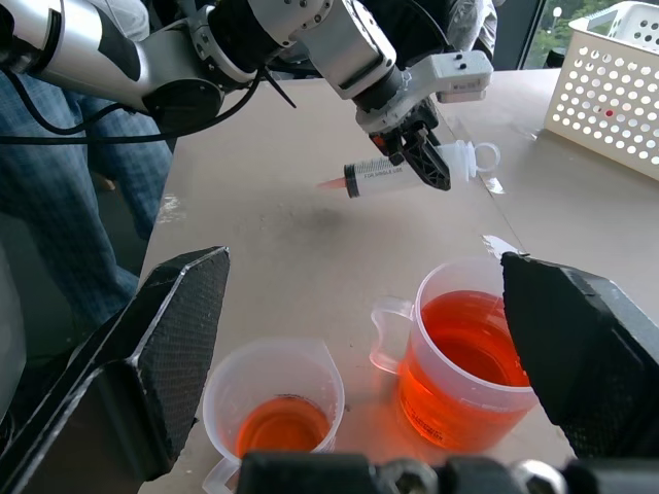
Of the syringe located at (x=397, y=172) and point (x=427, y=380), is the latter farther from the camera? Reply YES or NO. NO
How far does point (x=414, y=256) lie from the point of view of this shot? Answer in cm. 39.1cm
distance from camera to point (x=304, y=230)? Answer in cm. 41.8cm
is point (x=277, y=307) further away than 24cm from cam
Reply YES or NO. YES
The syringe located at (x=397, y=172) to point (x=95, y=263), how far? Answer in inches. 29.3in
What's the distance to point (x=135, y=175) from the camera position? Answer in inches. 35.1in
